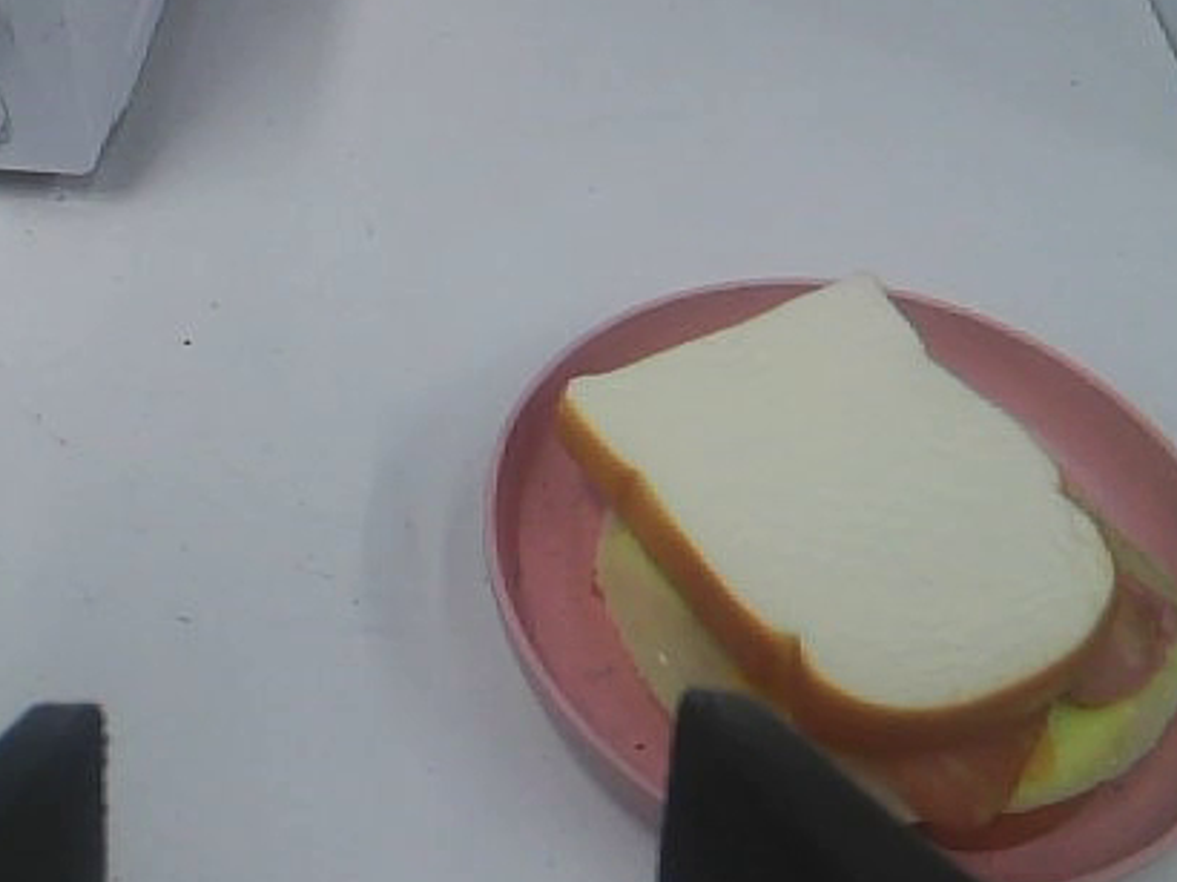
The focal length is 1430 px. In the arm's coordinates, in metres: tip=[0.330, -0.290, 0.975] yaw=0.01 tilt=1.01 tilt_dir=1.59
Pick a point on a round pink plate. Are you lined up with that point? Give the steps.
Round pink plate: pixel (538, 550)
Spot straight below the gripper: below the image
Gap right in the image ≈ 0.051 m
Gap up in the image ≈ 0.176 m
Image right, in the arm's axes = (cos(yaw), sin(yaw)) = (cos(0.01), sin(0.01)) = (1.000, 0.010)
Image up, in the arm's axes = (-sin(yaw), cos(yaw)) = (-0.010, 1.000)
Move = gap right × image right + gap up × image up = 0.051 × (1.000, 0.010) + 0.176 × (-0.010, 1.000) = (0.049, 0.177) m
Goal = tip + move = (0.330, -0.290) + (0.049, 0.177) = (0.379, -0.113) m
Length of the move = √(0.049² + 0.177²) = 0.184 m
Lined up (within 0.02 m)? 0.184 ≥ 0.02, so no
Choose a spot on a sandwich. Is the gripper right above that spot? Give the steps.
Sandwich: pixel (839, 527)
Spot straight below the gripper: below the image
Gap right in the image ≈ 0.120 m
Gap up in the image ≈ 0.152 m
Image right, in the arm's axes = (cos(yaw), sin(yaw)) = (cos(0.01), sin(0.01)) = (1.000, 0.010)
Image up, in the arm's axes = (-sin(yaw), cos(yaw)) = (-0.010, 1.000)
Move = gap right × image right + gap up × image up = 0.120 × (1.000, 0.010) + 0.152 × (-0.010, 1.000) = (0.118, 0.153) m
Goal = tip + move = (0.330, -0.290) + (0.118, 0.153) = (0.448, -0.137) m
Length of the move = √(0.118² + 0.153²) = 0.193 m
Lined up (within 0.02 m)? 0.193 ≥ 0.02, so no
